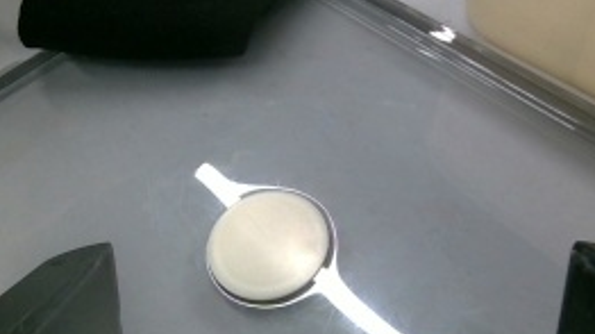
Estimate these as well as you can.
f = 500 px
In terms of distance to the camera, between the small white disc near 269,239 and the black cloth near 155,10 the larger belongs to the black cloth.
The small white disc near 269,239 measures 4 cm across.
